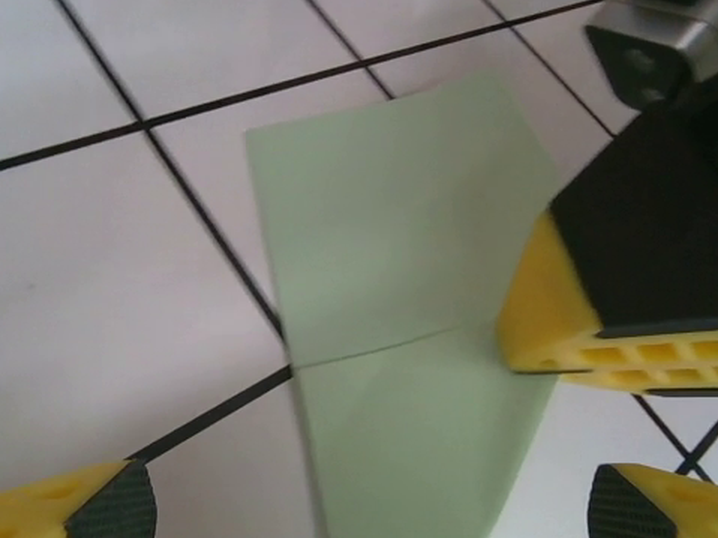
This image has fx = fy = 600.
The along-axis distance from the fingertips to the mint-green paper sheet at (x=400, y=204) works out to 5.6 in.
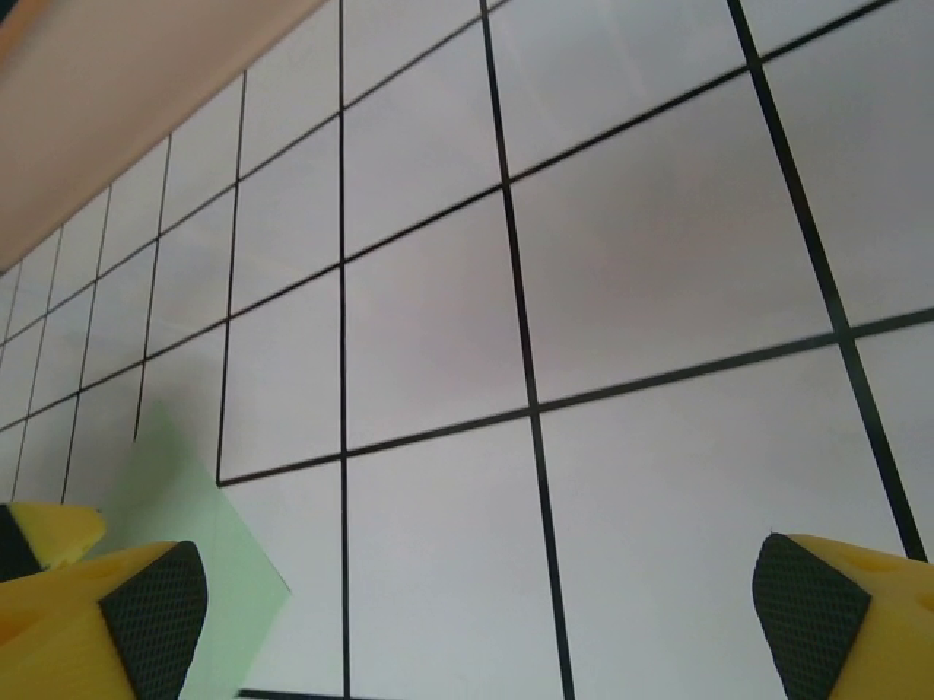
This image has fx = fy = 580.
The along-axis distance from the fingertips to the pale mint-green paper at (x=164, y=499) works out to 7.9 in.
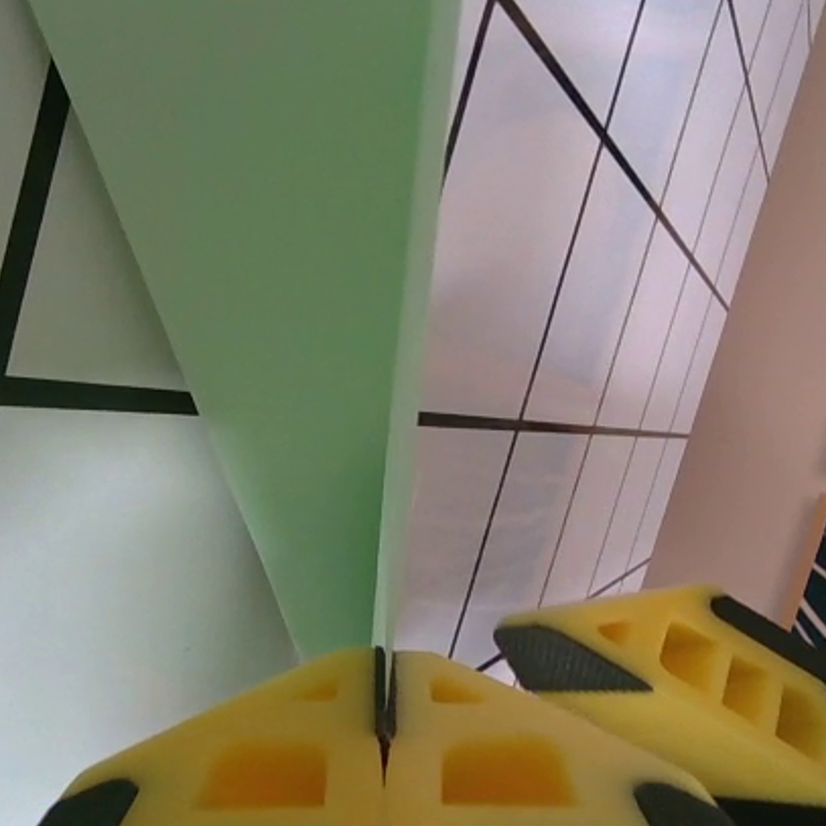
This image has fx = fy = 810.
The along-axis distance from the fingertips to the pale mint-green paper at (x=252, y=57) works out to 2.5 in.
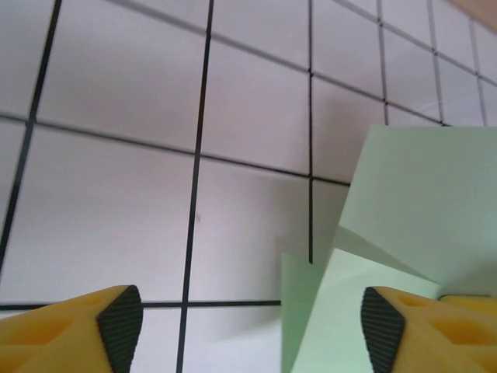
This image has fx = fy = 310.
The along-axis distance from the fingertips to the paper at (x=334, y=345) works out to 1.7 in.
